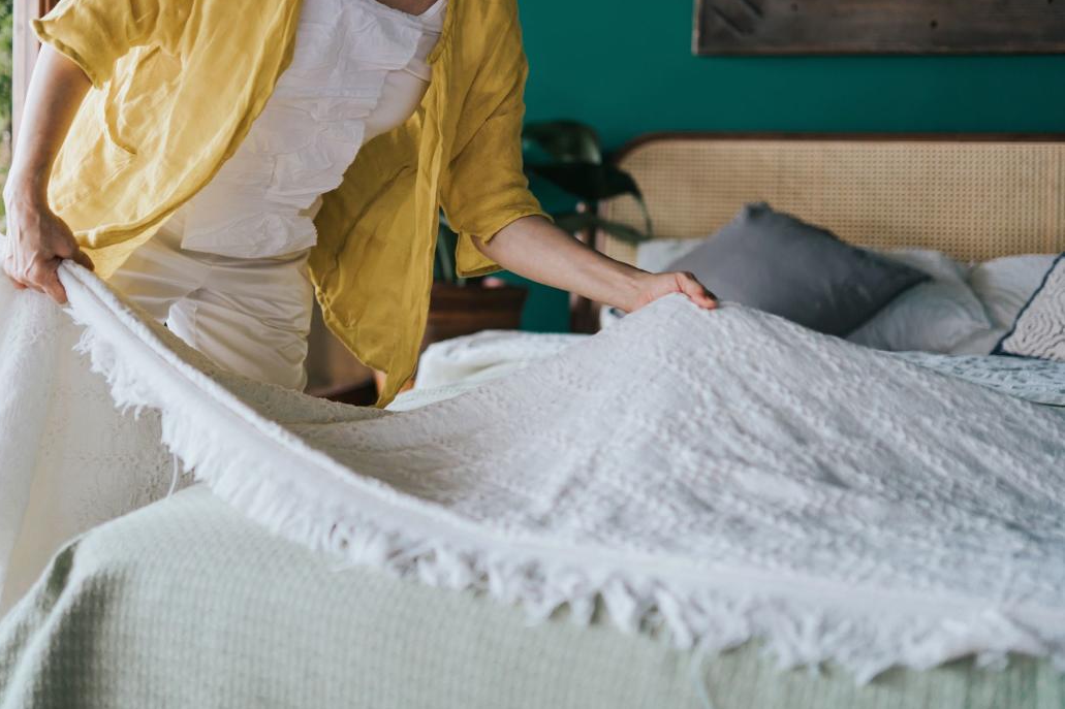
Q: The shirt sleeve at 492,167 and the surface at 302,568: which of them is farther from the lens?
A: the shirt sleeve at 492,167
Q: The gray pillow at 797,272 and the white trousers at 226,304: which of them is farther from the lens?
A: the gray pillow
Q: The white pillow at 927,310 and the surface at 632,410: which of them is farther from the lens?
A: the white pillow at 927,310
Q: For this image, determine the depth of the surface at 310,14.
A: 204.2 centimetres
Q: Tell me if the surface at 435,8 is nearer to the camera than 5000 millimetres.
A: yes
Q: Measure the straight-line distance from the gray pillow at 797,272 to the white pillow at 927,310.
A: 24.2 centimetres
